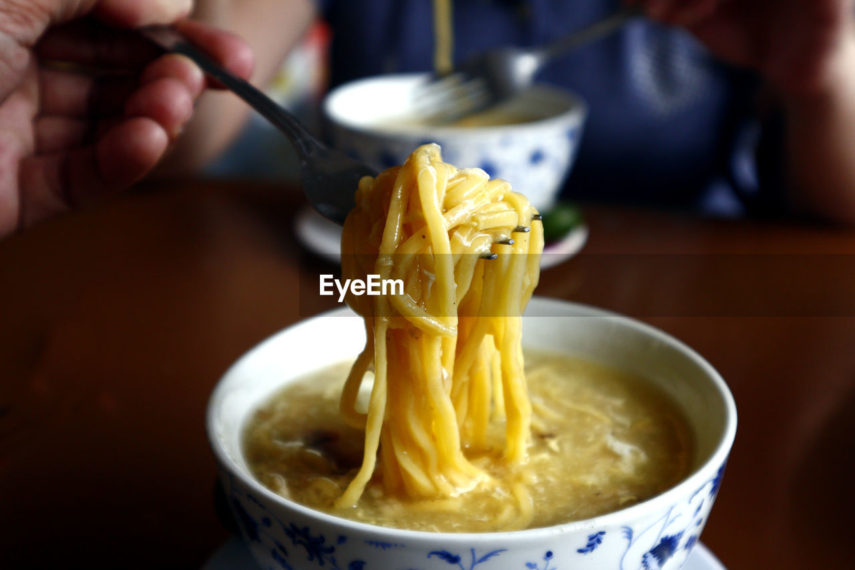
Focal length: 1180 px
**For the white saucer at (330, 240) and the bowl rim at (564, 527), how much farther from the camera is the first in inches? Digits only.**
11.7

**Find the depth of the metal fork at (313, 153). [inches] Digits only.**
15.4

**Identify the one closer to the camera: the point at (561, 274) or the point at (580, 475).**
point at (580, 475)

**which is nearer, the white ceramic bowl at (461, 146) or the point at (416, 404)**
point at (416, 404)

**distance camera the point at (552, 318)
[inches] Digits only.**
16.1

